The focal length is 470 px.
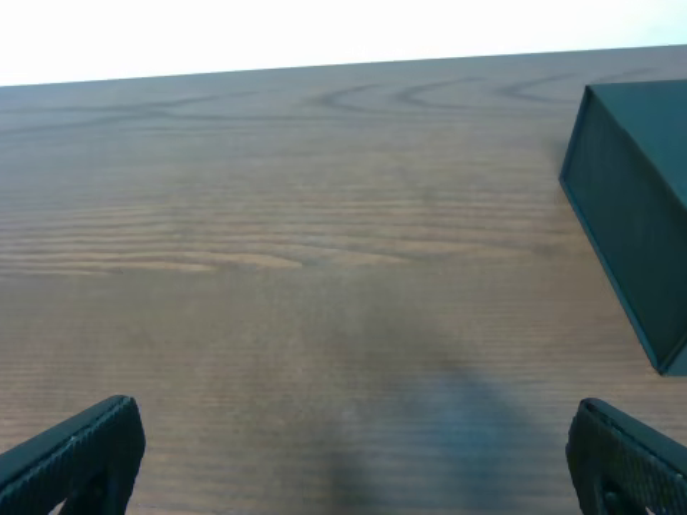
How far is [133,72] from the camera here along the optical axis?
1.970 ft

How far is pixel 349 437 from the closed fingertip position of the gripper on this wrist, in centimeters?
15.2

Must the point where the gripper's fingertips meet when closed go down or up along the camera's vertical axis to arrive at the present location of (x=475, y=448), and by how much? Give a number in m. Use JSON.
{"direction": "down", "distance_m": 0.060}

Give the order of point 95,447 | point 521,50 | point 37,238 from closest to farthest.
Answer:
point 95,447
point 37,238
point 521,50

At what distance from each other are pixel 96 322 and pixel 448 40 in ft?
1.639

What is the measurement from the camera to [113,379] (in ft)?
0.887

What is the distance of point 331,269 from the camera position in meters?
0.322

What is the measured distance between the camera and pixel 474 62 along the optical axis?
1.807 feet

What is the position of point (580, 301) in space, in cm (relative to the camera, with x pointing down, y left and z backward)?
(2.7, -14.8, -28.6)

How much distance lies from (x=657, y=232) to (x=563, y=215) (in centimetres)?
10.5

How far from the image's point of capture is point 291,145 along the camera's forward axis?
44.3cm

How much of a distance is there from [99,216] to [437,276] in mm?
277

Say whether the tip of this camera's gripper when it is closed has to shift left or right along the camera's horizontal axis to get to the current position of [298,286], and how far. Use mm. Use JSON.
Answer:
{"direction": "left", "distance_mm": 31}

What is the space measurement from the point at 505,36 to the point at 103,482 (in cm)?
62.0

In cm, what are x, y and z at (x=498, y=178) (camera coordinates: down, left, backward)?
(-6.6, -12.9, -38.4)

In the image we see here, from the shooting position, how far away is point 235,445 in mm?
237

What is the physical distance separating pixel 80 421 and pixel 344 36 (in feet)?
1.878

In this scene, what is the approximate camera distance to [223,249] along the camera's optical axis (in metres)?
0.344

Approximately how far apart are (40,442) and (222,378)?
7.84 inches

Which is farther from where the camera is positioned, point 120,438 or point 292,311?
point 292,311

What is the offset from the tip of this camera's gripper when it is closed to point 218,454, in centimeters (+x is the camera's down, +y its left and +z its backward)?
(6.6, 6.4, -13.9)

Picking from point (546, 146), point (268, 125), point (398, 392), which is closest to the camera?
point (398, 392)

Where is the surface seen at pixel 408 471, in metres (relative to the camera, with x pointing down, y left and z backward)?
(0.103, -0.031, -0.221)

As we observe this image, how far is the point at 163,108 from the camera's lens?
51.8 centimetres

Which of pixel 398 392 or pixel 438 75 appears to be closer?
pixel 398 392

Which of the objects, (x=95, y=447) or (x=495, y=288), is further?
(x=495, y=288)

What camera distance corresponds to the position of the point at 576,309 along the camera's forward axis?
0.282m
